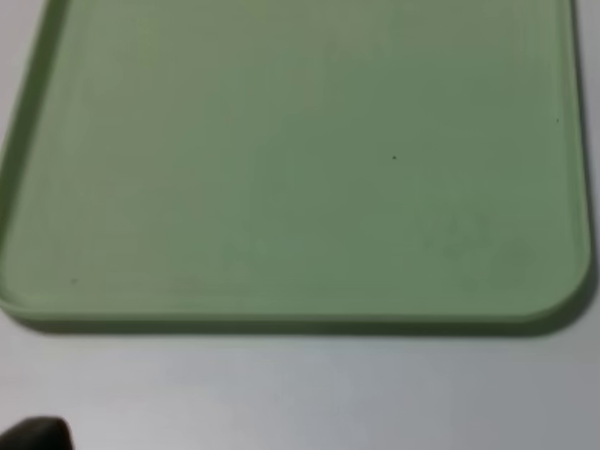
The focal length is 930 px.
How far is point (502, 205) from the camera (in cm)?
41.7
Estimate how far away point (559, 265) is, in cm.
40.1
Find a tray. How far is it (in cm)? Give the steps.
Pixel: (297, 113)
Opposite edges: (19, 99), (577, 99)
Span in pixels = 577 - 19 = 558 px
True span ≈ 26.5 cm
Distance from the camera = focal length * true span / span in pixels = 930 * 26.5 / 558 = 44.2 cm
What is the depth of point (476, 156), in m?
0.432
